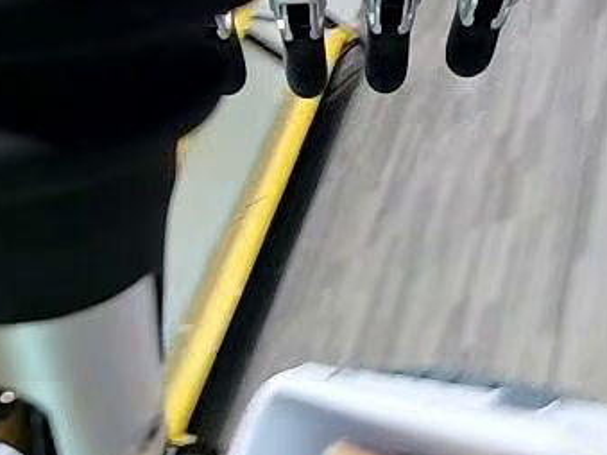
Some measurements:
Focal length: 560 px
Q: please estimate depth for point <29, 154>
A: Estimated at 5.7 centimetres.
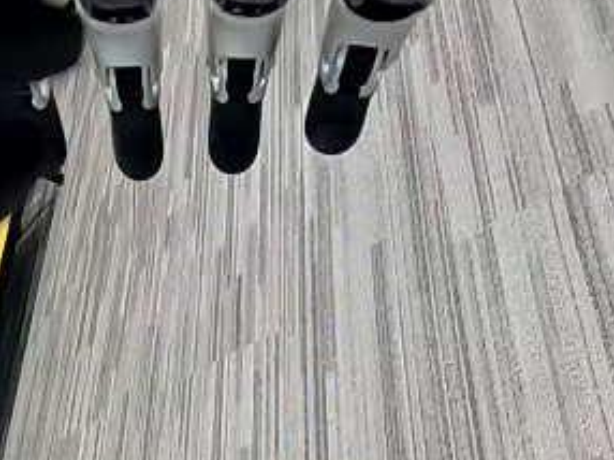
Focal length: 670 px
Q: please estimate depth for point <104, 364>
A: Estimated at 125.9 centimetres.
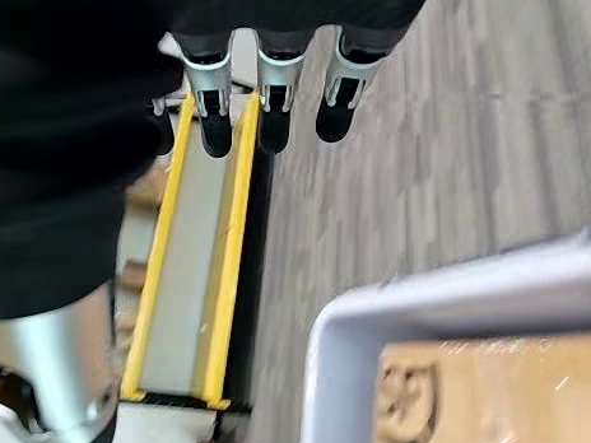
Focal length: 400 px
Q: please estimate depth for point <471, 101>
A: Estimated at 85.0 centimetres.
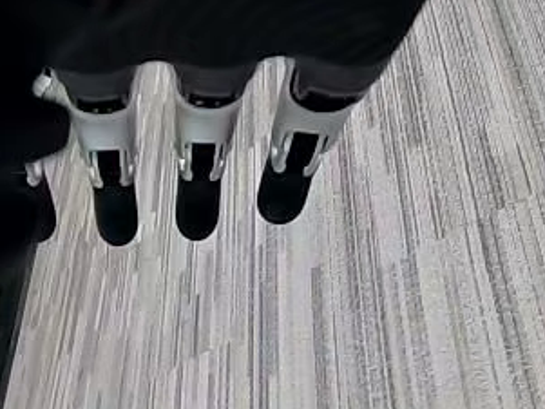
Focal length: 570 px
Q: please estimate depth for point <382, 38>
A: Estimated at 9.0 centimetres.
